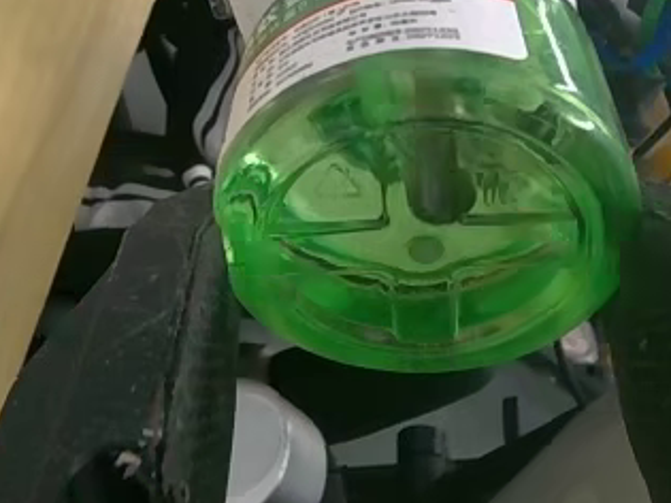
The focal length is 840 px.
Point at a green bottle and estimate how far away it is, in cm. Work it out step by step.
Pixel: (429, 197)
Edge pixels: (216, 202), (613, 115)
Span in the image = sqrt((613 - 216)**2 + (202 - 115)**2) = 406 px
Physical span ~ 4.1 cm
Depth = focal length * physical span / span in the image = 840 * 4.1 / 406 = 8.5 cm
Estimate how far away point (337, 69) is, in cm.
8.1
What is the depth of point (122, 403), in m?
0.060
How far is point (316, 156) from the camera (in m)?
0.083
